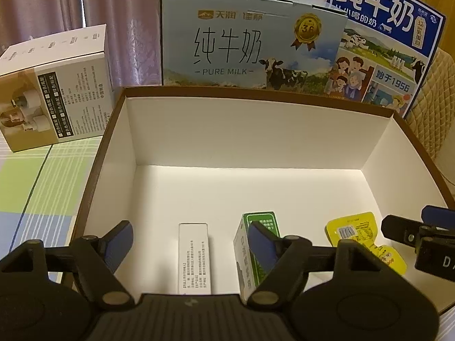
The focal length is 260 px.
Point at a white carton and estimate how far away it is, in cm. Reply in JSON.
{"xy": [194, 257], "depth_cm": 20.9}
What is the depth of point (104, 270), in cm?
7.4
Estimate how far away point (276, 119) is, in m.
0.274
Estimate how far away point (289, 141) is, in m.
0.296
